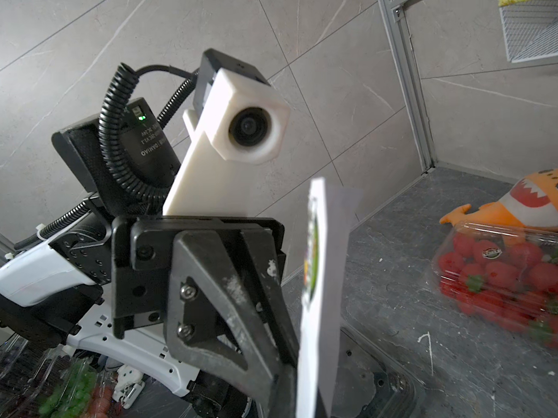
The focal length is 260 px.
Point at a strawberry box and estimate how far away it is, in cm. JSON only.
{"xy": [517, 278], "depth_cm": 37.7}
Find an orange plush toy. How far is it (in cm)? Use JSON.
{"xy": [550, 201], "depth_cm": 42.3}
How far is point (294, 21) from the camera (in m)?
0.58
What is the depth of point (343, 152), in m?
0.74
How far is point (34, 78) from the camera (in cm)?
47.8
